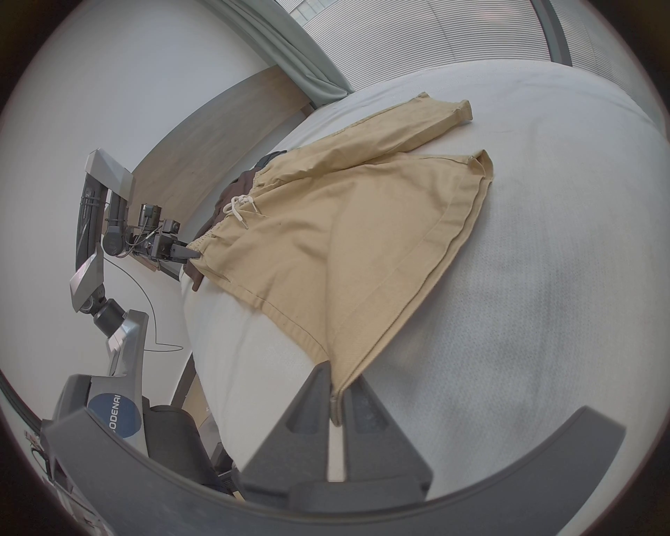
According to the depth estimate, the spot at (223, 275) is 0.27 meters from the camera.
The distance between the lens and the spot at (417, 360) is 0.09 meters.
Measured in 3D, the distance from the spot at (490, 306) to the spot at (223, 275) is 0.33 meters.
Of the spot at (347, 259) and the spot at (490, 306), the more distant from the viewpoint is the spot at (347, 259).
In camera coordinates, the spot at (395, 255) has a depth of 0.12 meters.
